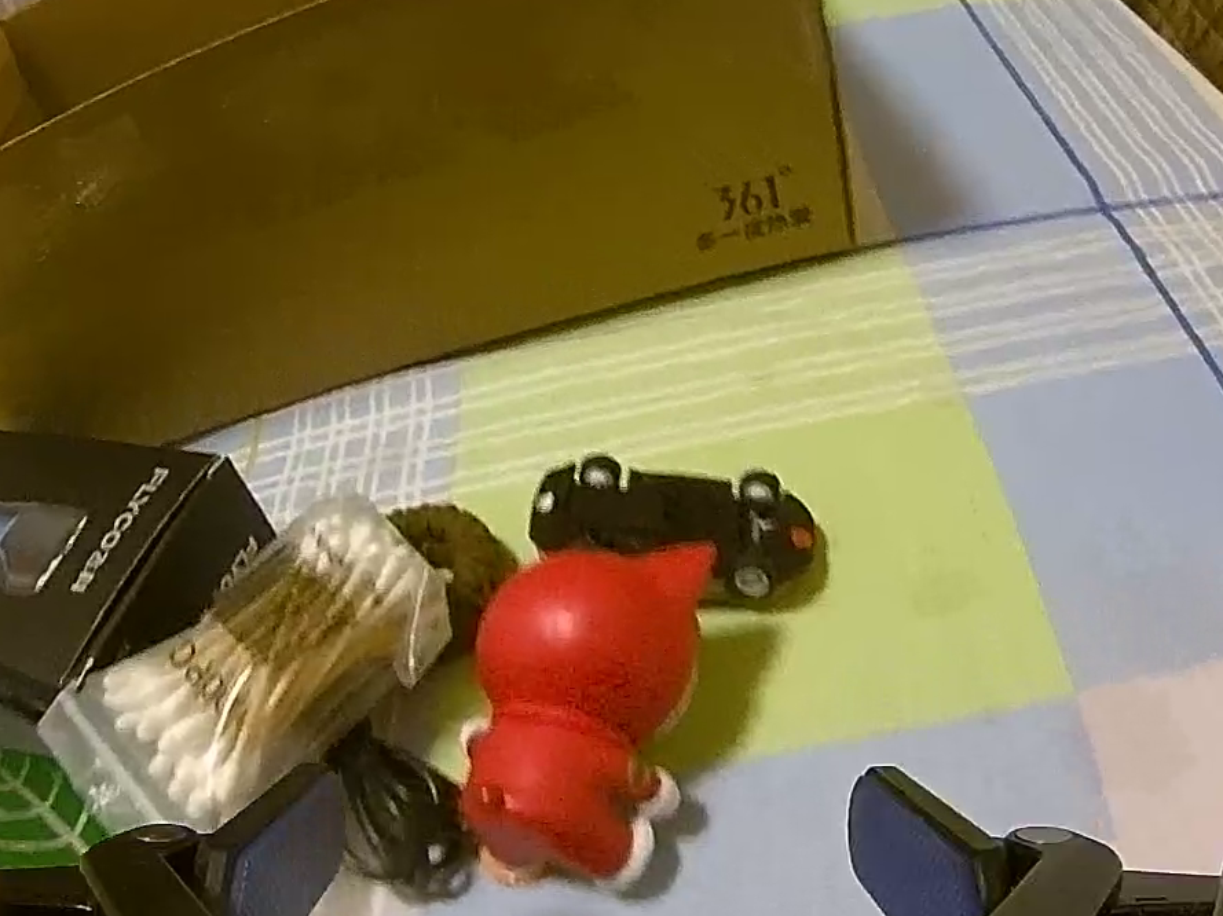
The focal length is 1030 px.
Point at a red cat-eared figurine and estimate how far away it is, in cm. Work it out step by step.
Position in the image: (585, 644)
Edge pixels: (555, 864), (602, 551)
Span in the image = sqrt((602 - 555)^2 + (864 - 551)^2) = 317 px
Real span: about 6.3 cm
Distance from the camera = focal length * real span / span in the image = 1030 * 6.3 / 317 = 20.5 cm
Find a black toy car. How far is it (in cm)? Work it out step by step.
Position in the image: (761, 532)
Edge pixels: (533, 505), (816, 545)
Span in the image = sqrt((816 - 533)^2 + (545 - 505)^2) = 286 px
Real span: about 6.8 cm
Distance from the camera = focal length * real span / span in the image = 1030 * 6.8 / 286 = 24.5 cm
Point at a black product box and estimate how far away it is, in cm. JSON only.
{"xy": [50, 557], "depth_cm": 25.6}
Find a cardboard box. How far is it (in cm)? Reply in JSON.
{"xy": [509, 73], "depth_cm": 25.6}
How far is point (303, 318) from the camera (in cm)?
31.0
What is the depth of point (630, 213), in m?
0.297
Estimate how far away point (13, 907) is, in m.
0.078
